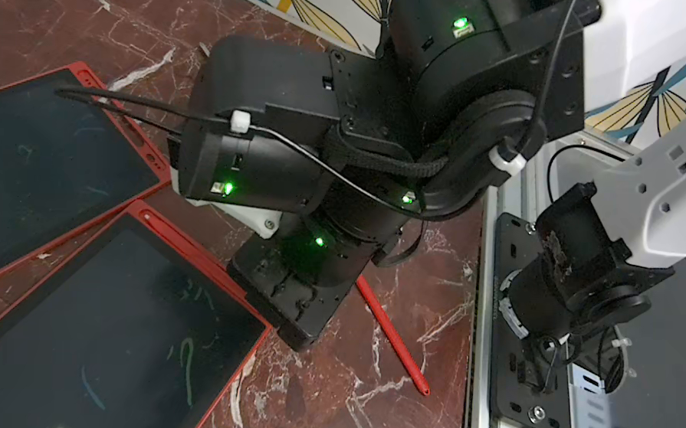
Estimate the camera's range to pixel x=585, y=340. 0.486m
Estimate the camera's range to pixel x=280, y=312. 0.302m
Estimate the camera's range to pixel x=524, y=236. 0.539m
